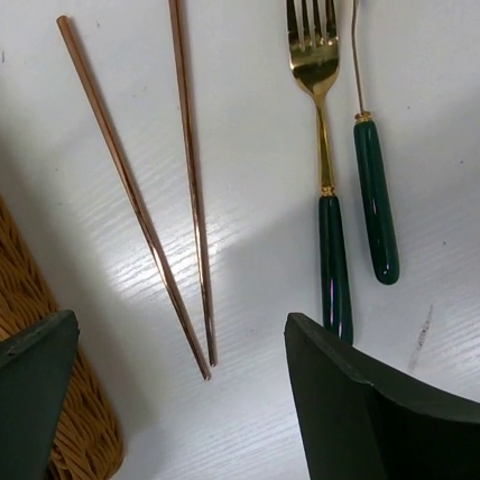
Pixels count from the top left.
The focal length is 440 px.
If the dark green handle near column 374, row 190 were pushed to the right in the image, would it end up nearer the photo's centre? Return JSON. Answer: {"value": "no"}
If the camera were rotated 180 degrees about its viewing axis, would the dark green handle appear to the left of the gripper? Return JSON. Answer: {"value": "yes"}
